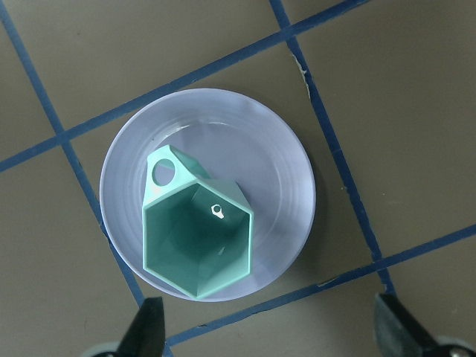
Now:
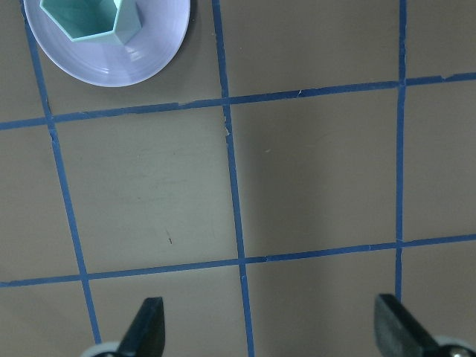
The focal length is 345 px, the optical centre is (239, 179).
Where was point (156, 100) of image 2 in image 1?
[289, 288]
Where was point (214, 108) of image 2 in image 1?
[368, 277]
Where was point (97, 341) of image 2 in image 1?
out of view
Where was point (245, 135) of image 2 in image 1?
[420, 300]
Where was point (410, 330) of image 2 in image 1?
on the gripper
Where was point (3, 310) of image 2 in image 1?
out of view
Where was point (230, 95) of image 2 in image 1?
[385, 256]
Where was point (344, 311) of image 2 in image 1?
out of view
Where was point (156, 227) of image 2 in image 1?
out of view
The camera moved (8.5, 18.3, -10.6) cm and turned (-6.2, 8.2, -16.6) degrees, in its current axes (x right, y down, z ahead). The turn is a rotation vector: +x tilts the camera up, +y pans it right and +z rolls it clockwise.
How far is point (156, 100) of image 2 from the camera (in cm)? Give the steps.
In image 1: (289, 288)
Lens distortion: small
Corrected for the turn = (289, 288) rotated by (6.2, -8.2, 16.6) degrees = (212, 251)
Disparity in y = 251 - 100 = 151 px
Pixels from centre = 251 - 179 = 72 px
Depth = (focal length × move down - pixels from centre × move ahead) / disparity = (345 × 18.3 - 72 × (-10.6)) / 151 = (6313.5 - (-763.2)) / 151 = 7076.7 / 151 = 46.9 cm
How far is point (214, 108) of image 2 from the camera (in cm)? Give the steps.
In image 1: (368, 277)
Lens distortion: small
Corrected for the turn = (368, 277) rotated by (6.2, -8.2, 16.6) degrees = (286, 259)
Disparity in y = 259 - 108 = 151 px
Pixels from centre = 259 - 179 = 80 px
Depth = (focal length × move down - pixels from centre × move ahead) / disparity = (345 × 18.3 - 80 × (-10.6)) / 151 = (6313.5 - (-848)) / 151 = 7161.5 / 151 = 47.4 cm
